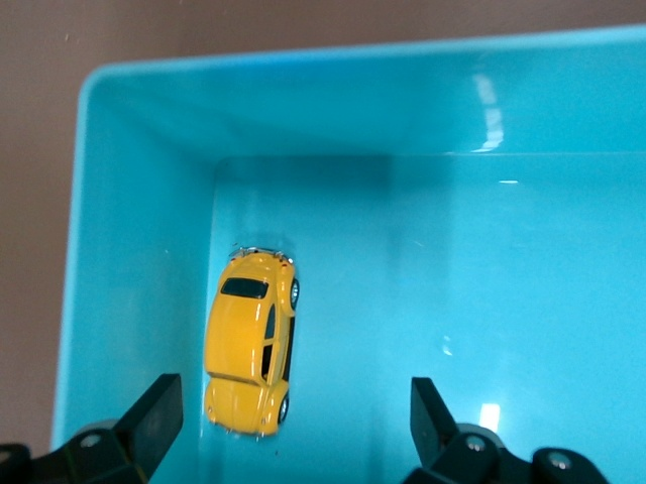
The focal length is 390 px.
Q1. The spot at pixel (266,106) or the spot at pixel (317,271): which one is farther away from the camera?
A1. the spot at pixel (317,271)

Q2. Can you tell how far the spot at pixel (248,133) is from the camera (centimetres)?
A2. 22 cm

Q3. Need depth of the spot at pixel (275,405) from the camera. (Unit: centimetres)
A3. 22 cm

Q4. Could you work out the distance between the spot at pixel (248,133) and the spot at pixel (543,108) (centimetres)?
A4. 15 cm

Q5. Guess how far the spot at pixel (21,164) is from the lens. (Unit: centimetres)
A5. 29 cm

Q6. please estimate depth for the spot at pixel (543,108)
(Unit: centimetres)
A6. 17 cm

